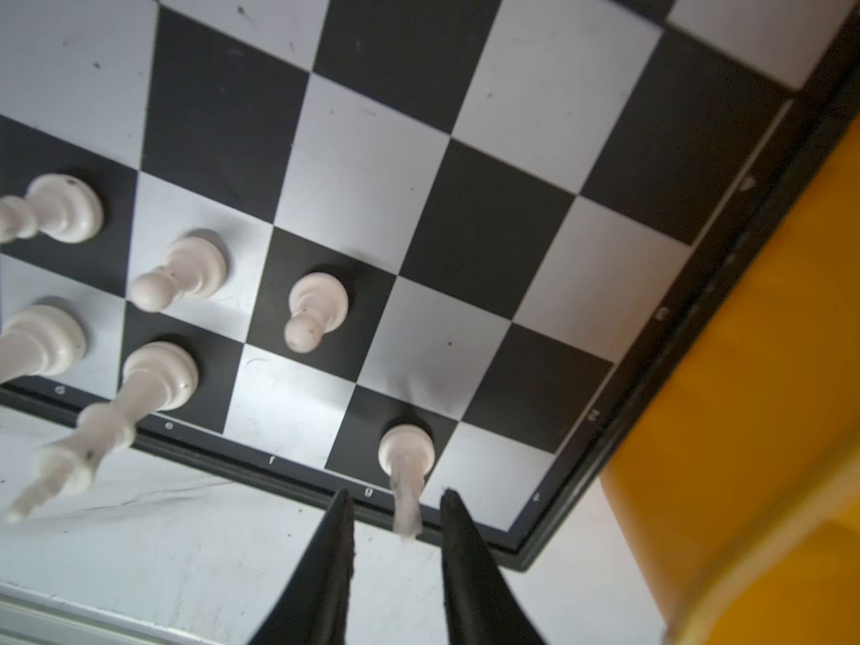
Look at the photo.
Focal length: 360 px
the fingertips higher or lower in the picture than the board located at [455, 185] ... lower
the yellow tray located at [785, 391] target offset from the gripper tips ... right 8.8 centimetres; up 3.6 centimetres; forward 0.1 centimetres
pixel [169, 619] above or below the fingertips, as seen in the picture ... below
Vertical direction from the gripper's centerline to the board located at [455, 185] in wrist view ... up
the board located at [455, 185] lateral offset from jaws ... right 1.7 centimetres
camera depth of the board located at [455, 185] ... 9.2 centimetres
